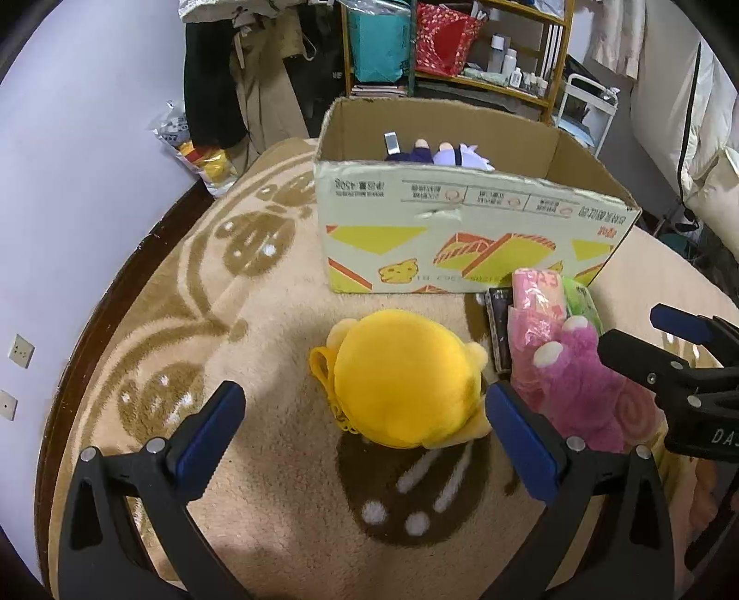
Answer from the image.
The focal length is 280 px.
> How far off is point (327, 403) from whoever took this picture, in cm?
About 18.6 centimeters
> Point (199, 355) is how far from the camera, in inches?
About 8.4 inches
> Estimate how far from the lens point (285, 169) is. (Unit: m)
About 0.369 meters
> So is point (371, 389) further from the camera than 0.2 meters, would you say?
No
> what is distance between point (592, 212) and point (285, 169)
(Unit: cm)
About 37.7 centimeters
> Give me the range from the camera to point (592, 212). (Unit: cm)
About 14.4 centimeters
